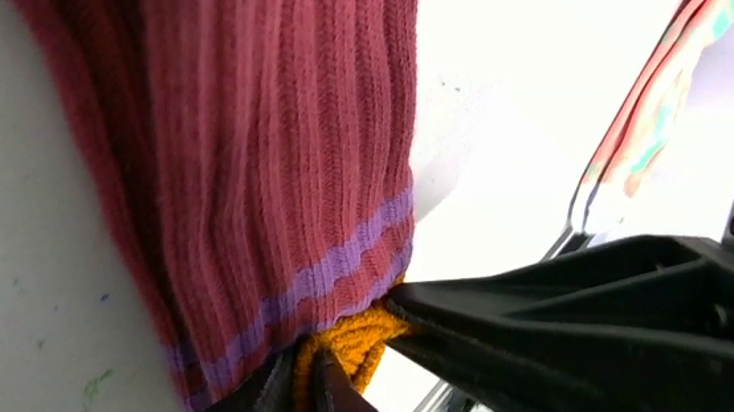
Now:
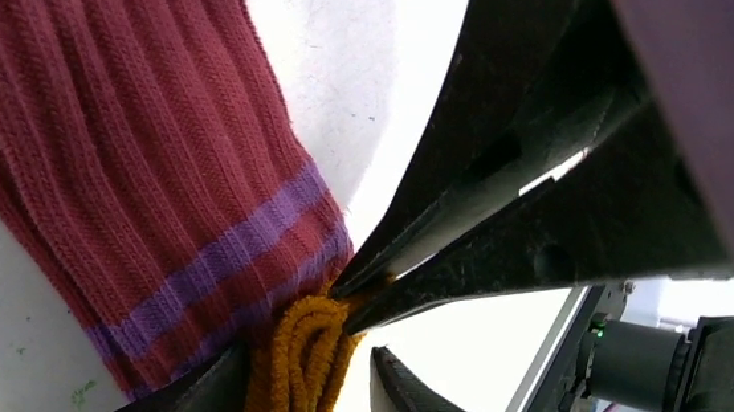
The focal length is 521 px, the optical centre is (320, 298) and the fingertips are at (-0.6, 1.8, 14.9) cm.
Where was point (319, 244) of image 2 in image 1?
[388, 265]
